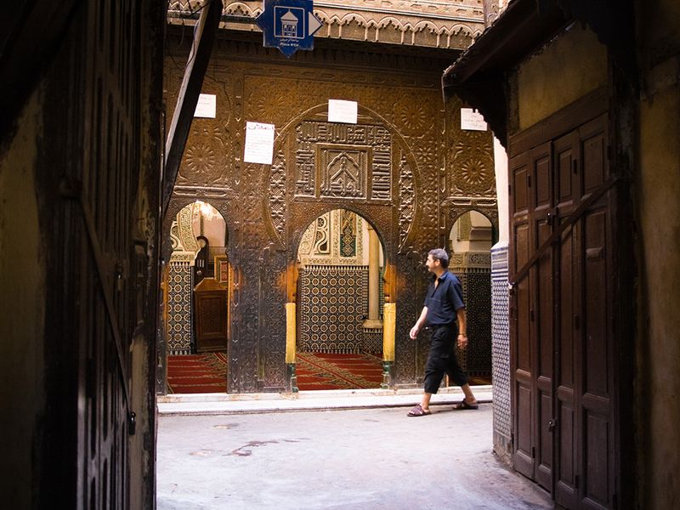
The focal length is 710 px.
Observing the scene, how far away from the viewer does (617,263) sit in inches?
143

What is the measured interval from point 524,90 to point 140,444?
12.0ft

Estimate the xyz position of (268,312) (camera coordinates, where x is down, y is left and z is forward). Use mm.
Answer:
(708, 886, 8812)

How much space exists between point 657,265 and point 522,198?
181 cm

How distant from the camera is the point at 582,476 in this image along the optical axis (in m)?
4.16

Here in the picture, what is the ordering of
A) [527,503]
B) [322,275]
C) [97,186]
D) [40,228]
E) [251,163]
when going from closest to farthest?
1. [40,228]
2. [97,186]
3. [527,503]
4. [251,163]
5. [322,275]

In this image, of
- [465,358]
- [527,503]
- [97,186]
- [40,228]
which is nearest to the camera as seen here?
[40,228]

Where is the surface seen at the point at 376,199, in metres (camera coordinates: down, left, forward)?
(-0.72, -0.47, 9.28)

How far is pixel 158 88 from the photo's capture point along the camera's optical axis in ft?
10.9

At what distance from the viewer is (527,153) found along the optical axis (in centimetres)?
510

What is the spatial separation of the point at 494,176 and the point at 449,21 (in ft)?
6.83

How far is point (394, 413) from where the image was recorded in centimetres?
803

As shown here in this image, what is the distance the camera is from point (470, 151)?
955 cm

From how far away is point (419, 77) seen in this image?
9.45 meters

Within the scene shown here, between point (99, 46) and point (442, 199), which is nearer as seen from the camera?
point (99, 46)

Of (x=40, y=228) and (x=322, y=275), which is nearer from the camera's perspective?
(x=40, y=228)

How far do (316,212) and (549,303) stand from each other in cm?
477

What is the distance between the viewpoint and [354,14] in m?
8.62

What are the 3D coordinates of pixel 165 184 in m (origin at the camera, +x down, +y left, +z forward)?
(-0.37, 0.91, 3.72)

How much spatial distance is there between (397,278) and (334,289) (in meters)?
4.42

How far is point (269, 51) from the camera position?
29.2 feet

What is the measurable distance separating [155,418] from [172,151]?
138 centimetres
